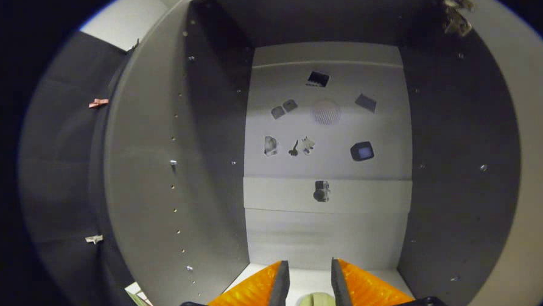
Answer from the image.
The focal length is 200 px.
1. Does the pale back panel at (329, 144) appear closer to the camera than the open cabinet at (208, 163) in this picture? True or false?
false
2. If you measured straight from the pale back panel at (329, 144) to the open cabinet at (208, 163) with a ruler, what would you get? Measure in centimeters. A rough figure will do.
24 cm or so.
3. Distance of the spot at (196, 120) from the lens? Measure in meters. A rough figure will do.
0.28 m from the camera.
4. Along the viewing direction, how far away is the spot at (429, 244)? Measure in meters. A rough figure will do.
Estimated at 0.21 m.
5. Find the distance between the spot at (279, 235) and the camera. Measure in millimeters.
I'd estimate 394 mm.
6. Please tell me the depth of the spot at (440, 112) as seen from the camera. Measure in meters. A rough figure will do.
0.22 m, roughly.
